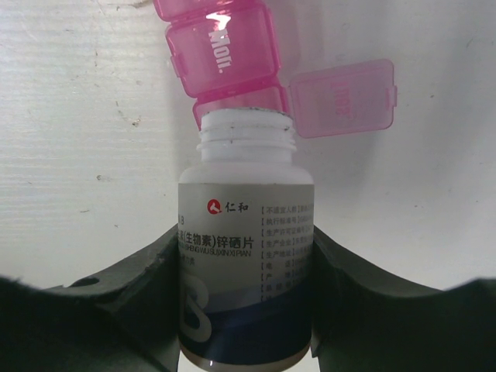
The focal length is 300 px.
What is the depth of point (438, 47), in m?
0.130
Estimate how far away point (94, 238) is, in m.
0.199
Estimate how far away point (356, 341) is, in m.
0.068
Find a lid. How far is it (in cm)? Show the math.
Position in the image: (343, 100)
Endpoints: (293, 105), (396, 92)
Apparent size = sqrt((396 - 293)^2 + (105 - 92)^2) = 104 px
Real size: about 3.9 cm
Distance from the camera = focal length * real size / apparent size = 300 * 3.9 / 104 = 11.2 cm
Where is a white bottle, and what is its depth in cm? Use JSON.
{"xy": [246, 201], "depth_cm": 9.1}
